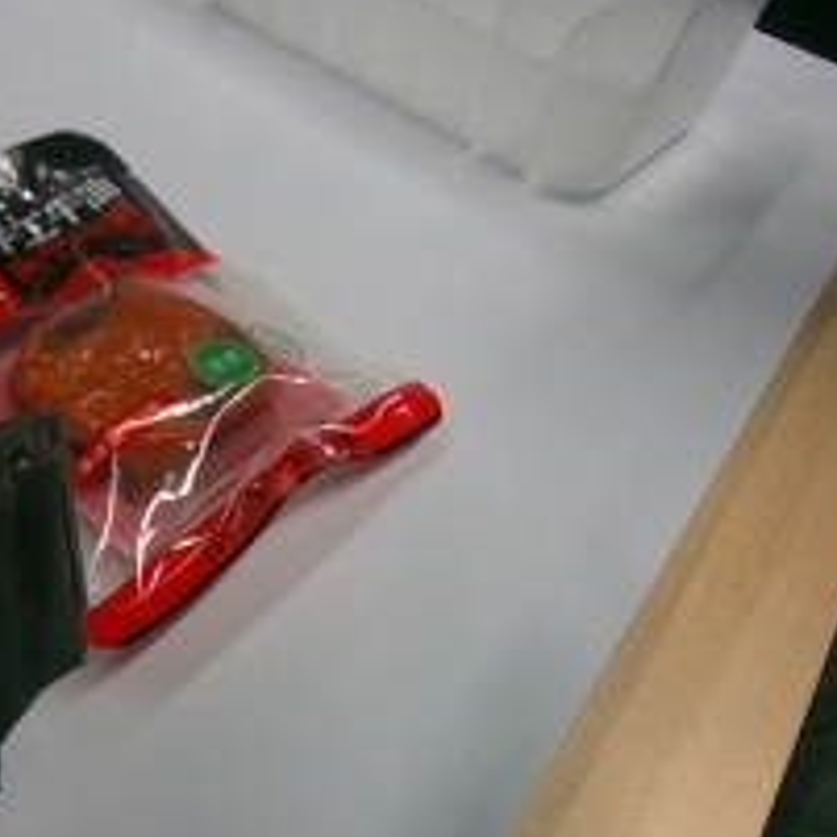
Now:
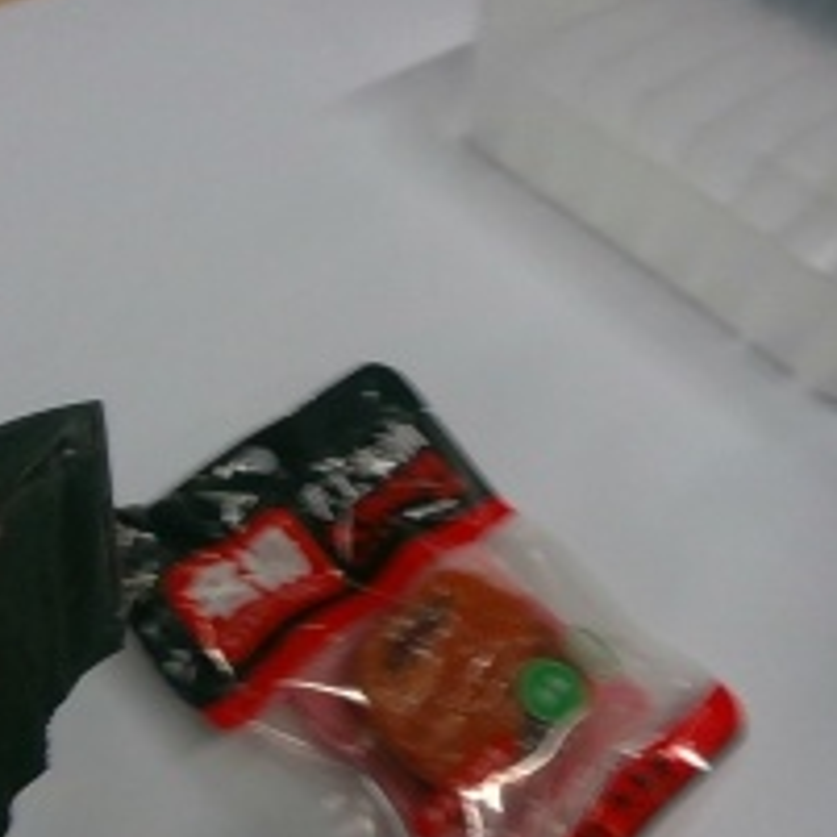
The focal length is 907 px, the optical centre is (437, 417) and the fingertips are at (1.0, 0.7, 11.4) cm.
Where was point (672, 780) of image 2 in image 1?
[356, 448]
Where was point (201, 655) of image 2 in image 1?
out of view
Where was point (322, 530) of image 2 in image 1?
out of view
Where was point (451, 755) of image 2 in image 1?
[106, 415]
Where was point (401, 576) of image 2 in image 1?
[80, 292]
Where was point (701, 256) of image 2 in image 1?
[423, 62]
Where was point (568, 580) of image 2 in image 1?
[262, 300]
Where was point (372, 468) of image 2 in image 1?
[61, 213]
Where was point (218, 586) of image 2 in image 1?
out of view
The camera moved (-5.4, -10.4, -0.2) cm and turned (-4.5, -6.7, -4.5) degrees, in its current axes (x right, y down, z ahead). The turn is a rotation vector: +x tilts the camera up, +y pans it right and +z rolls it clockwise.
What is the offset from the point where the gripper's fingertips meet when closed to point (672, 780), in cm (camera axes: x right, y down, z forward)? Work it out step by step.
Match in image 1: (356, 448)
Lens distortion: small
With the camera's turn undone = (356, 448) rotated by (4.5, 6.7, 4.5) degrees = (463, 374)
Shift in y = 374 - 780 = -406 px
Pixels from centre = 374 - 417 = -43 px
Depth = (focal length * move down - pixels from centre * move ahead) / shift = (907 * (-10.4) - (-43) * (-0.2)) / (-406) = (-9432.8 - 8.6) / (-406) = -9441.4 / (-406) = 23.3 cm
Right of the camera = (x - centre x) * depth / focal length = (672 - 437) * 23.3 / 907 = 6.0 cm
Down from the camera = (y - centre y) * depth / focal length = (780 - 417) * 23.3 / 907 = 9.3 cm
Offset = (right, down, depth) - fingertips = (6.0, 9.3, 23.3) - (1.0, 0.7, 11.4) = (5.0, 8.6, 11.9) cm
Between the fingers? no
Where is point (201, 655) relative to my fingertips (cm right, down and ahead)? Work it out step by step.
Match in image 1: out of view, so can't triangulate
Depth by eye ~ 23.0 cm
Right of the camera = (x - centre x) * depth / focal length = (201 - 437) * 23.0 / 907 = -6.0 cm
Down from the camera = (y - centre y) * depth / focal length = (655 - 417) * 23.0 / 907 = 6.0 cm
Offset = (right, down, depth) - fingertips = (-6.0, 6.0, 23.0) - (1.0, 0.7, 11.4) = (-7.0, 5.3, 11.6) cm
Between the fingers? no
